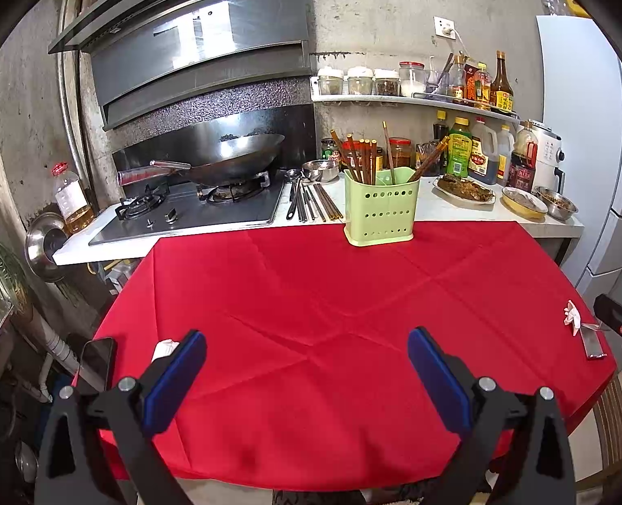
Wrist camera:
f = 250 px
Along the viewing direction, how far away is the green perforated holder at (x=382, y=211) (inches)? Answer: Its depth is about 17.9 inches.
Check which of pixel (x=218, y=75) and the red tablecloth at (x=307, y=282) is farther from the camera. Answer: Pixel (x=218, y=75) is further away.
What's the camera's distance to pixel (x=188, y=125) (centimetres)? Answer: Depth: 81.7 centimetres.
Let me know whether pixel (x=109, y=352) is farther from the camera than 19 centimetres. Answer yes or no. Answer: Yes.
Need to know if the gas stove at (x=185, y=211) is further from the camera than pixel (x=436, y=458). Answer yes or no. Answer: Yes.
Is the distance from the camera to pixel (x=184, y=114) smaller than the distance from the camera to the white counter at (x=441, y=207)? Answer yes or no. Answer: No.
